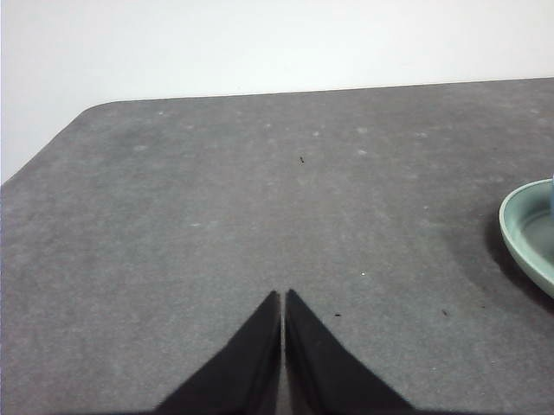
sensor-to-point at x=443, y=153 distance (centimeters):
47.9
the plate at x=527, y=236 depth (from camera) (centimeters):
33.5
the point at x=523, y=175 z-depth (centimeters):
42.4
